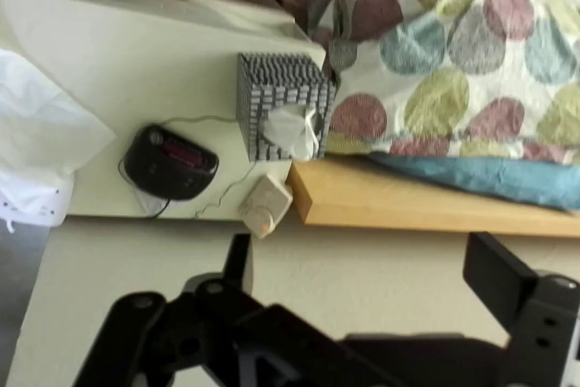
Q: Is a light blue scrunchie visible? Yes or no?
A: No.
